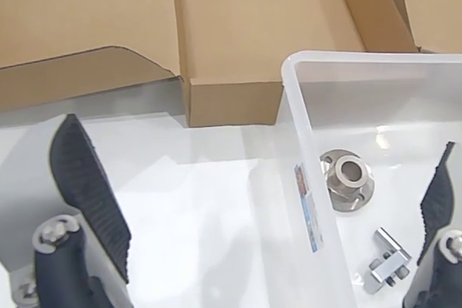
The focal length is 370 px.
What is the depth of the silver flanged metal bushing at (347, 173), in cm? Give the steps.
Actual size ~ 5.4 cm
Opposite edges: (342, 149), (357, 211)
Apparent size = sqrt((357 - 342)**2 + (211 - 149)**2) = 64 px
Depth = focal length * actual size / apparent size = 370 * 5.4 / 64 = 31.2 cm
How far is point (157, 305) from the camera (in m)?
0.26
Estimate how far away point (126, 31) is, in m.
0.30
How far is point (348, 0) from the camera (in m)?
0.43
